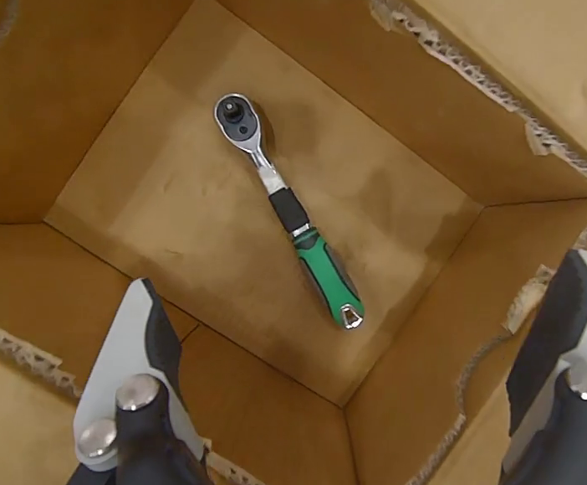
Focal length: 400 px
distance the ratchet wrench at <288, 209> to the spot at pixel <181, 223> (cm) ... 8.6
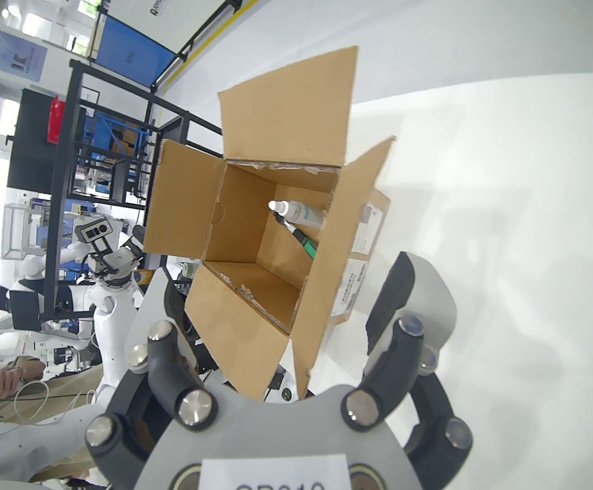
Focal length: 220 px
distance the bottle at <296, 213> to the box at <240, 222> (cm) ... 20.4
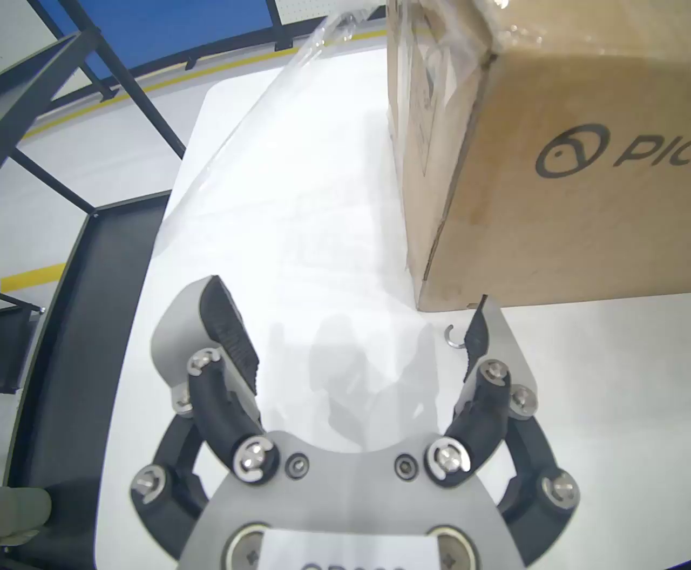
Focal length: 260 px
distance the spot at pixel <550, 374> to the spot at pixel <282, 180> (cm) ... 29.5
